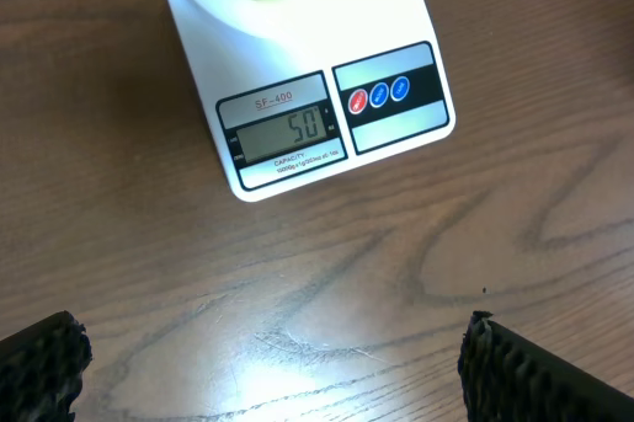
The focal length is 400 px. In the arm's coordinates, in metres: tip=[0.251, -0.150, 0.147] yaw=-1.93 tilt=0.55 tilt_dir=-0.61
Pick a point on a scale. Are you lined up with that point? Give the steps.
Scale: at (315, 60)
Where the gripper would land: (237, 272)
Offset right in the picture ≈ 0.043 m
Offset up in the picture ≈ 0.128 m
Picture right, in the arm's axes = (cos(yaw), sin(yaw)) = (cos(-1.93), sin(-1.93)) = (-0.352, -0.936)
Picture up, in the arm's axes = (-sin(yaw), cos(yaw)) = (0.936, -0.352)
Move = offset right * picture right + offset up * picture up = 0.043 * (-0.352, -0.936) + 0.128 * (0.936, -0.352) = (0.105, -0.085) m
Goal = tip + move = (0.251, -0.150) + (0.105, -0.085) = (0.356, -0.235) m
Distance to move = sqrt(0.105^2 + (-0.085)^2) = 0.135 m
Lined up (within 0.02 m)? 0.135 >= 0.02, so no
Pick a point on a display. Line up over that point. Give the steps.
Display: at (293, 131)
Where the gripper would land: (237, 272)
Offset right in the picture ≈ 0.031 m
Offset up in the picture ≈ 0.086 m
Picture right, in the arm's axes = (cos(yaw), sin(yaw)) = (cos(-1.93), sin(-1.93)) = (-0.352, -0.936)
Picture up, in the arm's axes = (-sin(yaw), cos(yaw)) = (0.936, -0.352)
Move = offset right * picture right + offset up * picture up = 0.031 * (-0.352, -0.936) + 0.086 * (0.936, -0.352) = (0.070, -0.059) m
Goal = tip + move = (0.251, -0.150) + (0.070, -0.059) = (0.321, -0.209) m
Distance to move = sqrt(0.070^2 + (-0.059)^2) = 0.092 m
Lined up before moving (within 0.02 m)? 0.092 >= 0.02, so no
